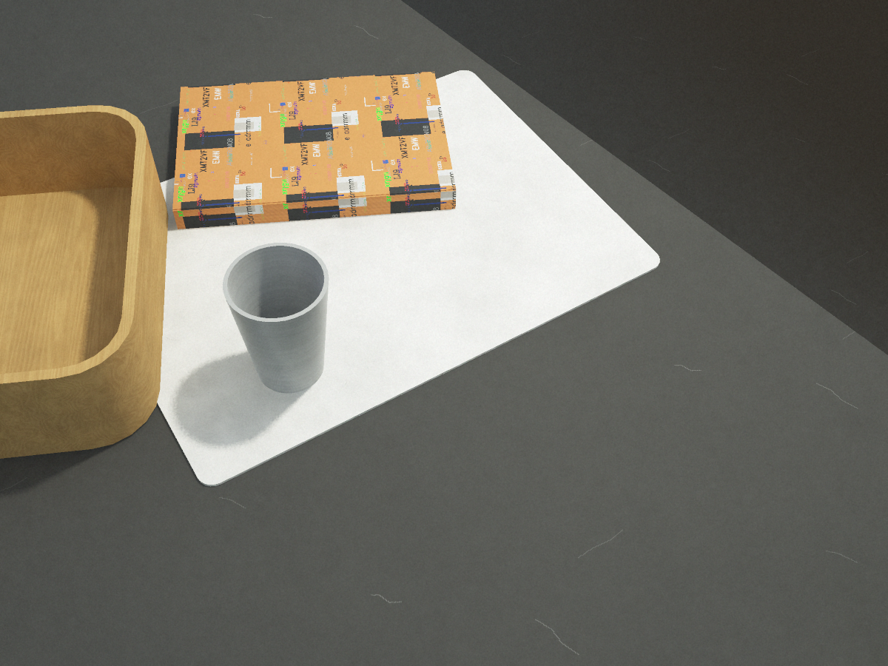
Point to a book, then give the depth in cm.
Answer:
(311, 150), 83.7 cm

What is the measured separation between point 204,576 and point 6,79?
0.555 metres

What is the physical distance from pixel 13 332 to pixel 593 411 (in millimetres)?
430

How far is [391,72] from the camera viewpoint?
3.095 ft

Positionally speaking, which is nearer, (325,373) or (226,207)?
(325,373)

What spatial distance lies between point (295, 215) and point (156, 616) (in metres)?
0.342

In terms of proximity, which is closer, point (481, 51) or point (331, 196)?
point (331, 196)

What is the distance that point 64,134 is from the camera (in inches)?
30.84

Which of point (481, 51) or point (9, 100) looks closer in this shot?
point (9, 100)

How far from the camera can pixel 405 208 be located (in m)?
0.820

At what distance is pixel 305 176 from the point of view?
32.20 inches

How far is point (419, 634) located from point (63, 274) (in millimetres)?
399

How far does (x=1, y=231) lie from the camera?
799mm

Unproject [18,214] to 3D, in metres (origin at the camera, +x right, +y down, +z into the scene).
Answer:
(-0.347, -0.096, 0.811)

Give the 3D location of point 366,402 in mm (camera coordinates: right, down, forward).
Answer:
(-55, 49, 706)

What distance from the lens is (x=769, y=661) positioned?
59.8 centimetres

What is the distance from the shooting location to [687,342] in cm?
74.7

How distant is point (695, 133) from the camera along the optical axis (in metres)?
1.813
